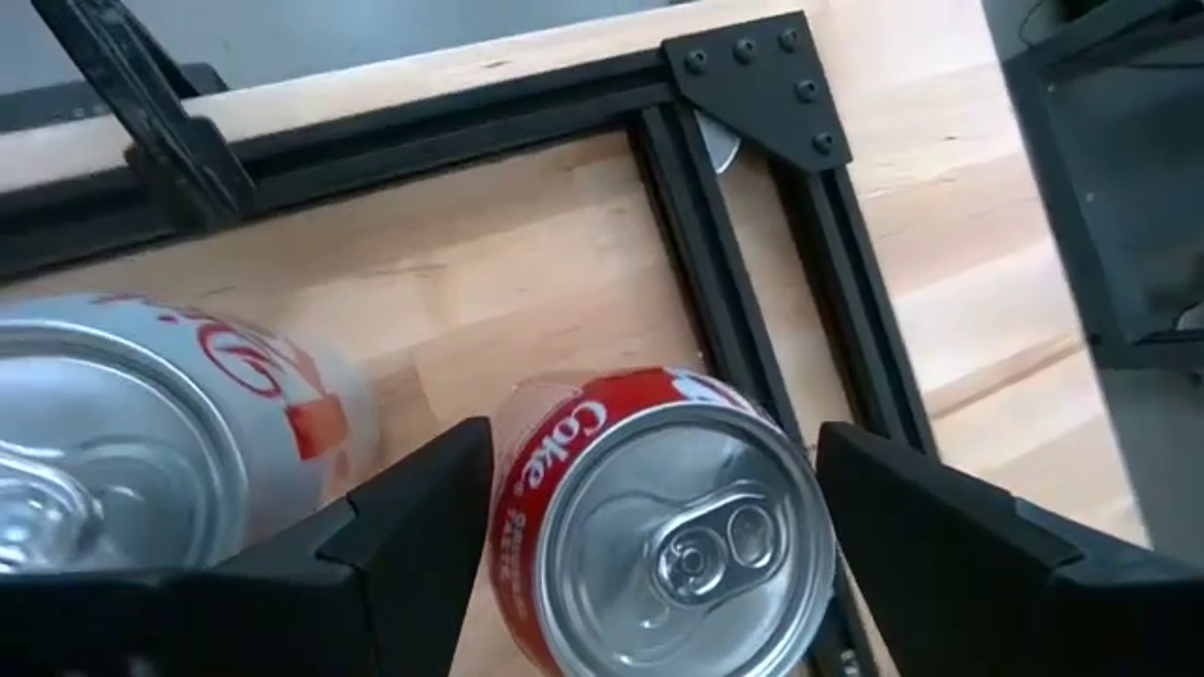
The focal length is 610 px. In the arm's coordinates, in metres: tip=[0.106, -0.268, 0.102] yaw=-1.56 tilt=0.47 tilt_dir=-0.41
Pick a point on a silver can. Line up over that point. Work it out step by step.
Silver can: pixel (130, 469)
Where the gripper would land: (673, 441)
Offset right in the image ~ -0.081 m
Offset up in the image ~ -0.002 m
Image right, in the arm's axes = (cos(yaw), sin(yaw)) = (cos(-1.56), sin(-1.56)) = (0.011, -1.000)
Image up, in the arm's axes = (-sin(yaw), cos(yaw)) = (1.000, 0.011)
Move = offset right * image right + offset up * image up = -0.081 * (0.011, -1.000) + (-0.002) * (1.000, 0.011) = (-0.003, 0.081) m
Target = tip + move = (0.106, -0.268) + (-0.003, 0.081) = (0.103, -0.187) m
Distance to move = sqrt((-0.003)**2 + 0.081**2) = 0.081 m
Lined up to begin with (within 0.02 m)? 0.081 >= 0.02, so no
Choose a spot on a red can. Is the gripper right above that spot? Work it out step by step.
Red can: pixel (670, 536)
Where the gripper would land: (673, 441)
Offset right in the image ~ -0.003 m
Offset up in the image ~ -0.015 m
Image right, in the arm's axes = (cos(yaw), sin(yaw)) = (cos(-1.56), sin(-1.56)) = (0.011, -1.000)
Image up, in the arm's axes = (-sin(yaw), cos(yaw)) = (1.000, 0.011)
Move = offset right * image right + offset up * image up = -0.003 * (0.011, -1.000) + (-0.015) * (1.000, 0.011) = (-0.015, 0.003) m
Target = tip + move = (0.106, -0.268) + (-0.015, 0.003) = (0.091, -0.265) m
Distance to move = sqrt((-0.015)**2 + 0.003**2) = 0.015 m
Lined up (within 0.02 m)? 0.015 < 0.02, so yes
